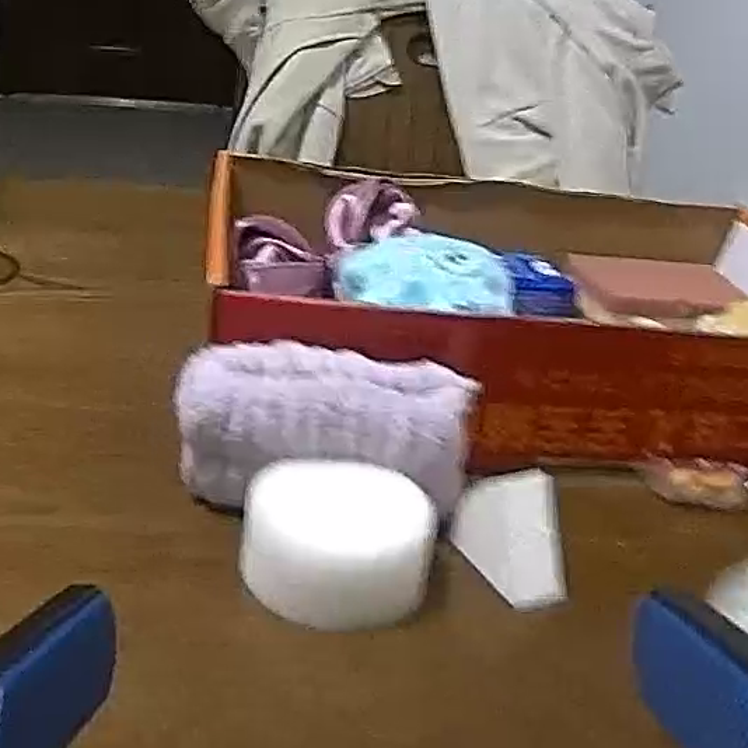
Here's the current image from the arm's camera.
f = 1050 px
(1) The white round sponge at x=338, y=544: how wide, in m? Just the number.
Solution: 0.060
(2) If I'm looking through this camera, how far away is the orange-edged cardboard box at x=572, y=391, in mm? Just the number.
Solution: 410
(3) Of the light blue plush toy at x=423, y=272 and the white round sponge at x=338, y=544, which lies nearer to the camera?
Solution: white round sponge
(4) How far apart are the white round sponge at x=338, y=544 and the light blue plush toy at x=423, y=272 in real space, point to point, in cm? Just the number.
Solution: 22.4
